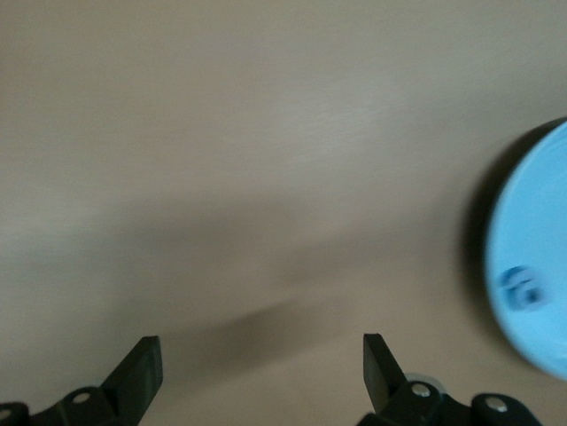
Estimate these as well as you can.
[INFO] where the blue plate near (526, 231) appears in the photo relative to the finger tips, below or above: above
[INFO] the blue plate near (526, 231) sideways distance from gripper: 0.186 m to the right
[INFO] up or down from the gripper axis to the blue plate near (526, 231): up
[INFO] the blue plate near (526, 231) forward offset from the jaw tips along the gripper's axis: 0.084 m
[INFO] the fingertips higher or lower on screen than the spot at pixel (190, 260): lower
